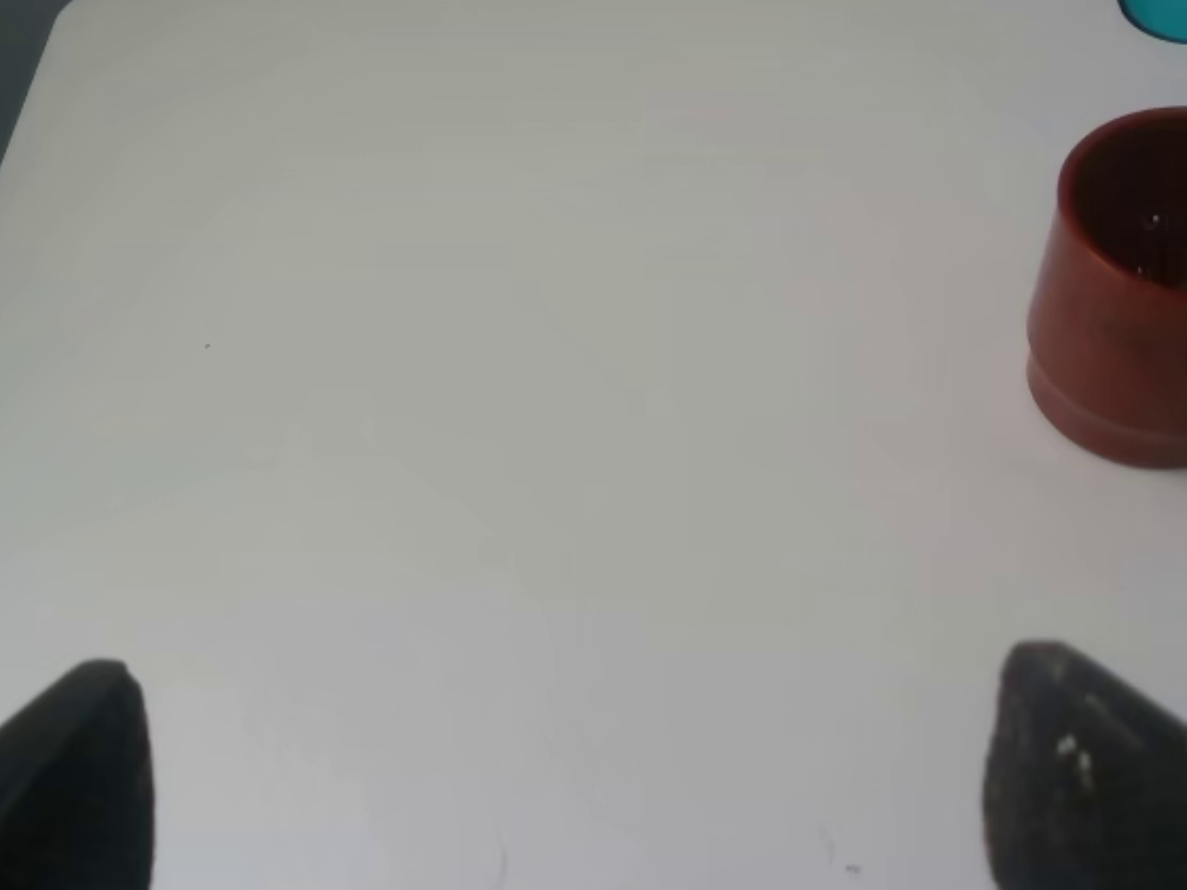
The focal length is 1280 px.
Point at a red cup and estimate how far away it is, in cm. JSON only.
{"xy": [1118, 288], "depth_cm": 37.1}
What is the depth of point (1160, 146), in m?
0.41
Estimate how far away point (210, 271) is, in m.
0.54
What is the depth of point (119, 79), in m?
0.64
